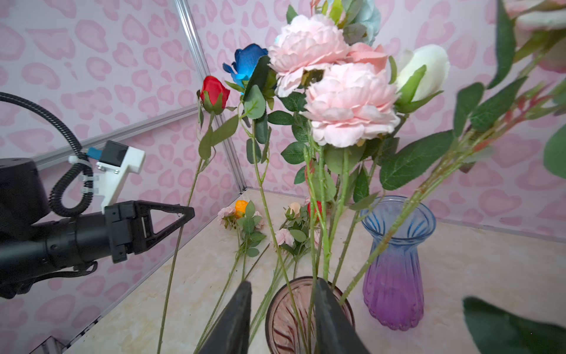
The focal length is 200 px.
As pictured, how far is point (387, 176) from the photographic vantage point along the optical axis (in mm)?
187

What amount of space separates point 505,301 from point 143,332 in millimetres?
767

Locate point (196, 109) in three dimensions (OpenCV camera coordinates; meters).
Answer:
(-0.326, -0.249, 0.764)

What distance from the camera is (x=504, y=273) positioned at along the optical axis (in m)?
0.41

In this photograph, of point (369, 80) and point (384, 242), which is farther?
point (384, 242)

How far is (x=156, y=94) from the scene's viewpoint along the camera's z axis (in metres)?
0.68

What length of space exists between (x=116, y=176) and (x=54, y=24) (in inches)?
20.84

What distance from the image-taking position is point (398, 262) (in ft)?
1.00

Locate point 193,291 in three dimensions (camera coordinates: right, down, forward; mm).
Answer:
(-239, 289, 538)

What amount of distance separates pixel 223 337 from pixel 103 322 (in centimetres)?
71.0

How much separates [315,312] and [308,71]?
0.540 feet

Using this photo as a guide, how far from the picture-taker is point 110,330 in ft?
1.62

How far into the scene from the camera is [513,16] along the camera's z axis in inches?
4.72

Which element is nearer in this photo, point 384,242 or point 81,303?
point 384,242

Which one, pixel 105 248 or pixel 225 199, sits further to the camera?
pixel 225 199

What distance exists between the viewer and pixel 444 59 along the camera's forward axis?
0.18 metres

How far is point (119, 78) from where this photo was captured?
0.59 metres
